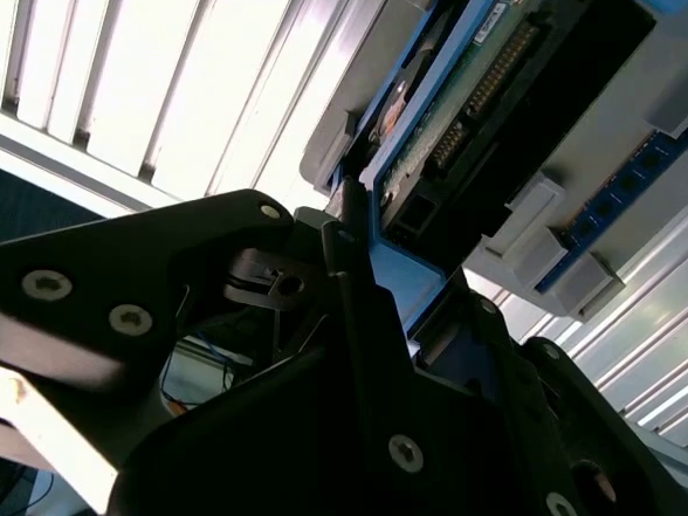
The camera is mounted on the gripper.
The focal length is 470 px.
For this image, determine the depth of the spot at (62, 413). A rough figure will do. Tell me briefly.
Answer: Somewhere near 7 cm.
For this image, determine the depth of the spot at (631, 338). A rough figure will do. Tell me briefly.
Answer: Somewhere near 33 cm.
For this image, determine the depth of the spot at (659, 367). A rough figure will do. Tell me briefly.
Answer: Somewhere near 34 cm.
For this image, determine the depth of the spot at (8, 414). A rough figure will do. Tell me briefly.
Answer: Somewhere near 7 cm.
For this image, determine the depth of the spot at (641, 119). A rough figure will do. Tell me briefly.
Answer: Somewhere near 24 cm.
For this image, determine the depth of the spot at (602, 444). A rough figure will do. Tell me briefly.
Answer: Somewhere near 10 cm.
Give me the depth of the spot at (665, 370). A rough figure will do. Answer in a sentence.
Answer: Its depth is about 34 cm.
